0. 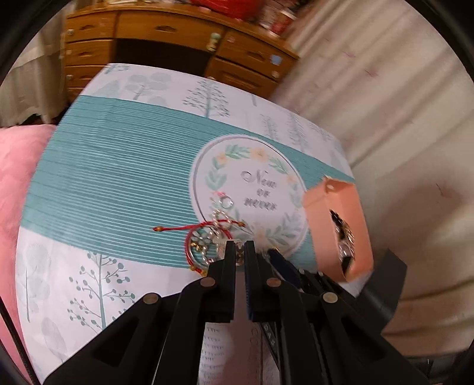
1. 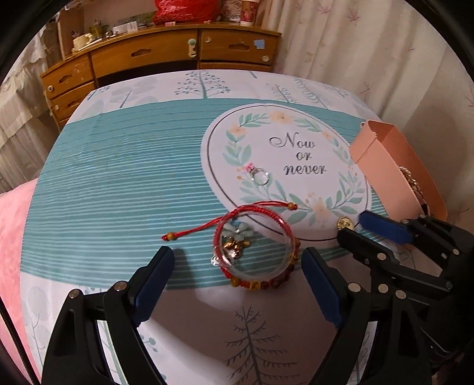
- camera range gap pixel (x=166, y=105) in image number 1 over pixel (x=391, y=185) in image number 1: 5.6 cm
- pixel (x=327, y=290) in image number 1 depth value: 7.2 cm
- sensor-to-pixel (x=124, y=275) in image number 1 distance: 10.4 cm
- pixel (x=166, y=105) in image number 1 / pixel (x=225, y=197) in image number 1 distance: 16.2 cm
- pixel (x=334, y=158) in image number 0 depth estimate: 41.9 cm
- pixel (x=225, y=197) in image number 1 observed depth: 14.7 cm
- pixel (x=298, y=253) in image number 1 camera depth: 13.0 cm
